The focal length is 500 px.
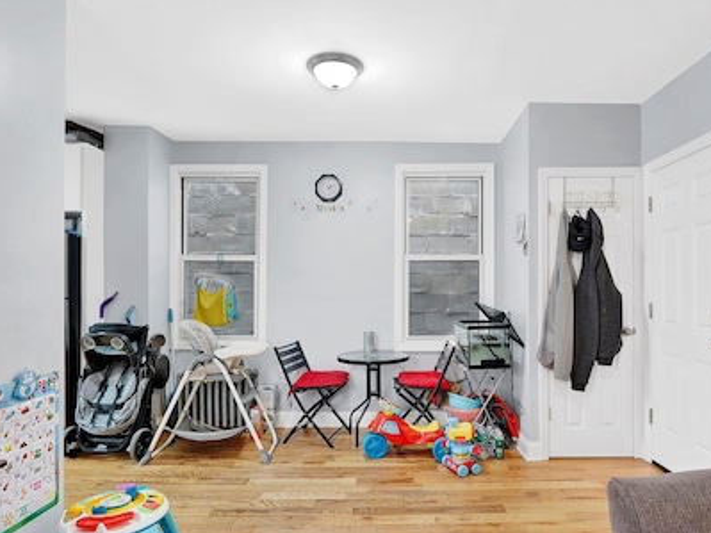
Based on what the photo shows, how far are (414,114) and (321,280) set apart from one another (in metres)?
1.61

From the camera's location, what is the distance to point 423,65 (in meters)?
2.91

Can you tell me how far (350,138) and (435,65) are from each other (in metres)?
1.54

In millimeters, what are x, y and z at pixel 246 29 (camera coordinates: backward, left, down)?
(-2620, 515, -1167)

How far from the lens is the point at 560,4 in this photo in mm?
2239

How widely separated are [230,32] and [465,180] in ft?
8.02

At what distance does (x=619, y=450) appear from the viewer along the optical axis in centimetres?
321

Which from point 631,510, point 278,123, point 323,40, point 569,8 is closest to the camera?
point 631,510

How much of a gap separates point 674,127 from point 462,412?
2310mm

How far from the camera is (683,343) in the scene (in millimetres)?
2734

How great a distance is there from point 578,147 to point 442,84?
1.04 meters

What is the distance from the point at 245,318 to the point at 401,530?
8.59 ft

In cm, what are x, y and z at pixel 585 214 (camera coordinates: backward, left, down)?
(-328, -160, -36)

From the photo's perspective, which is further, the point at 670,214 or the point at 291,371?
the point at 291,371

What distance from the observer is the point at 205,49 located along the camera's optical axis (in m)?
2.87

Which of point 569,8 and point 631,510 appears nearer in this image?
point 631,510

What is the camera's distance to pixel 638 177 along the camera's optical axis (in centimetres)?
322

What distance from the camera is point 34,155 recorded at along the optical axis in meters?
2.14

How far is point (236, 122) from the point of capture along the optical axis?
4.07m

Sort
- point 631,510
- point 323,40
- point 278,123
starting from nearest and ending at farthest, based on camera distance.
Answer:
point 631,510
point 323,40
point 278,123

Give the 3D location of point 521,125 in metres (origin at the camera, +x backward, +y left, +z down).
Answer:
(-3.58, -1.23, -1.03)

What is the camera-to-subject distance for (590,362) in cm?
312

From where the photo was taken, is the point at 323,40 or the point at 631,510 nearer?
the point at 631,510
